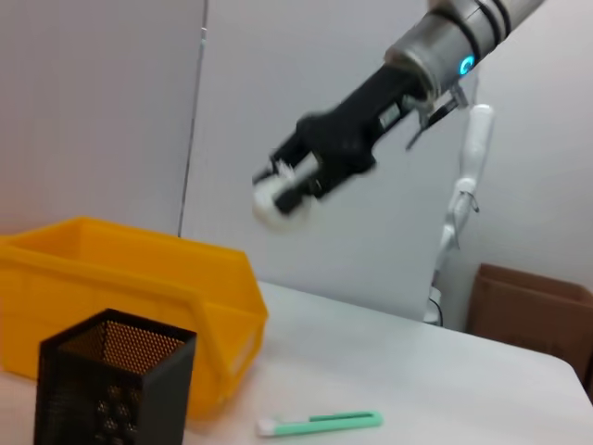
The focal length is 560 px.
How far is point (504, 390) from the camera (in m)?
0.64
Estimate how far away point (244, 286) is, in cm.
57.0
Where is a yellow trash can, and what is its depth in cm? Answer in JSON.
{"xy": [72, 269], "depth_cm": 45.6}
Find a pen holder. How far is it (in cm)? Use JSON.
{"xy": [114, 380], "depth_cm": 32.7}
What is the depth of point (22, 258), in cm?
46.3
